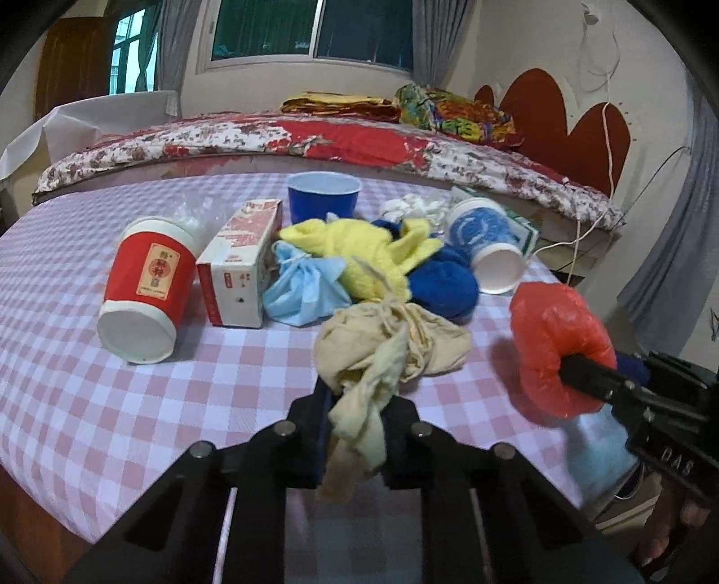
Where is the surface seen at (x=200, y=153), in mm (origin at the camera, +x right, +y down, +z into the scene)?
(-304, -307, 428)

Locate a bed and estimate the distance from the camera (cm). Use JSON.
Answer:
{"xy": [312, 142], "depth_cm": 46.3}

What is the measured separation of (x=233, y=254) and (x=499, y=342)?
197 millimetres

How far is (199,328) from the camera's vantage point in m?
0.169

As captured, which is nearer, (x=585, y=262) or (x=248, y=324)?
(x=248, y=324)

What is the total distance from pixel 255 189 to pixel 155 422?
0.368 metres

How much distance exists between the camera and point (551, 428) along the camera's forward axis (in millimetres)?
132

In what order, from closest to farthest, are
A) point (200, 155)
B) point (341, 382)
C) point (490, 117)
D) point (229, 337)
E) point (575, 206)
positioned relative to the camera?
1. point (341, 382)
2. point (229, 337)
3. point (200, 155)
4. point (575, 206)
5. point (490, 117)

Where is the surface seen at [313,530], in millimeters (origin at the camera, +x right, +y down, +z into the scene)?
(-17, 97, 89)

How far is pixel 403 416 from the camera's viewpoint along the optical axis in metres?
0.087

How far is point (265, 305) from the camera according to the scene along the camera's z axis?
0.568 feet

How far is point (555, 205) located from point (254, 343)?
769 mm

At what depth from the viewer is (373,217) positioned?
0.336 m

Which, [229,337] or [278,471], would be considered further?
[229,337]

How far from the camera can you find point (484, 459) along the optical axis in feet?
0.216

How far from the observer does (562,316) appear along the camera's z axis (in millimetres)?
110

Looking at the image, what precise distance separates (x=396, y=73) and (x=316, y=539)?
7.793ft

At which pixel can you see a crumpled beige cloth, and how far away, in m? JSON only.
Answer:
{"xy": [391, 346], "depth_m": 0.101}

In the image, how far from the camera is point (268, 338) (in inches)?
6.75

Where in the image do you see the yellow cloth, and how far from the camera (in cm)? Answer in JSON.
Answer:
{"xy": [359, 251], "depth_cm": 17.0}
